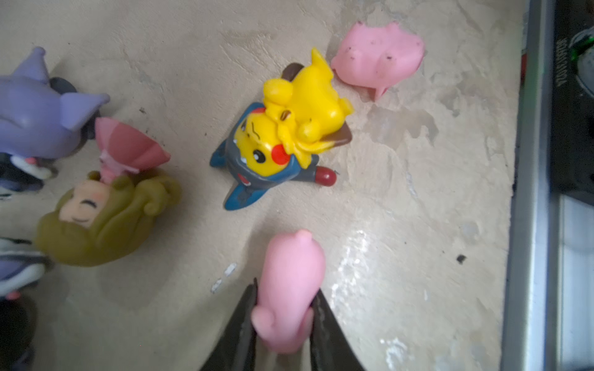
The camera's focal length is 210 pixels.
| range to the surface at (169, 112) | 5 in |
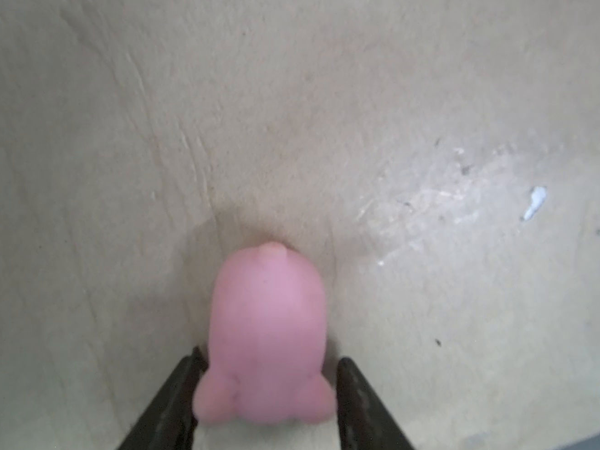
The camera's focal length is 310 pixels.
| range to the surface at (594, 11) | 3 in |
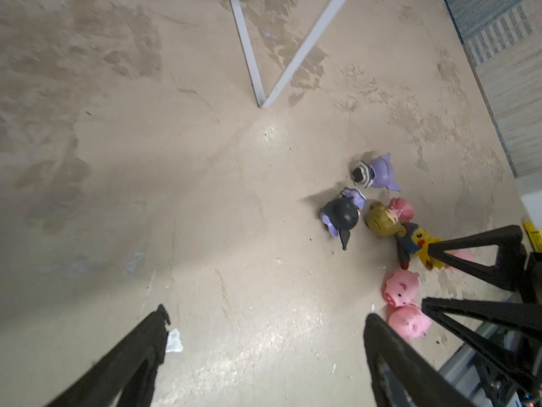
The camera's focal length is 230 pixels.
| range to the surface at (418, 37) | 18 in |
